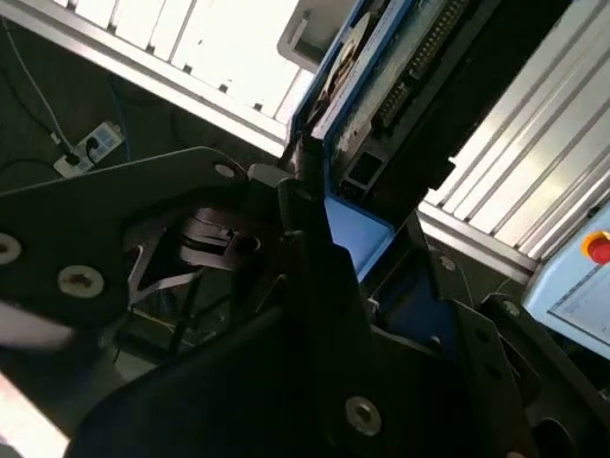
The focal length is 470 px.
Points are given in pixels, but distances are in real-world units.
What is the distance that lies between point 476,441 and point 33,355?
6.5 cm

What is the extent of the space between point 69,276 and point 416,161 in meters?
0.08

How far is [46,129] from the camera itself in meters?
1.36

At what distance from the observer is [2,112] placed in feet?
4.39

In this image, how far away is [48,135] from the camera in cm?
137.2

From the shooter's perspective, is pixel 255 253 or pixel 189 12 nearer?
pixel 255 253

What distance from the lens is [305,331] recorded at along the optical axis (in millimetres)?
74

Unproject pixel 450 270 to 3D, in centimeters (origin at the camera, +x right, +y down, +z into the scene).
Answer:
(3.7, 1.1, 12.0)

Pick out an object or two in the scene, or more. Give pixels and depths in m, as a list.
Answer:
- disk [409, 86]: 0.110 m

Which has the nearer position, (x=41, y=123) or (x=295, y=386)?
(x=295, y=386)

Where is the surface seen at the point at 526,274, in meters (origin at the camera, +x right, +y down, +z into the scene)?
(0.284, 0.058, 0.597)

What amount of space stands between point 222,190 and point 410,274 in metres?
0.06

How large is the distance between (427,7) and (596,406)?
0.317ft

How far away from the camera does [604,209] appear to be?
1.689 ft

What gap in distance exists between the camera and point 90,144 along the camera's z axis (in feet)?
4.49

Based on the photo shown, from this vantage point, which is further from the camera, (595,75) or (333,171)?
(595,75)

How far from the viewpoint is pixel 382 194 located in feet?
0.39

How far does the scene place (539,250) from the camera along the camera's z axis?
577 mm
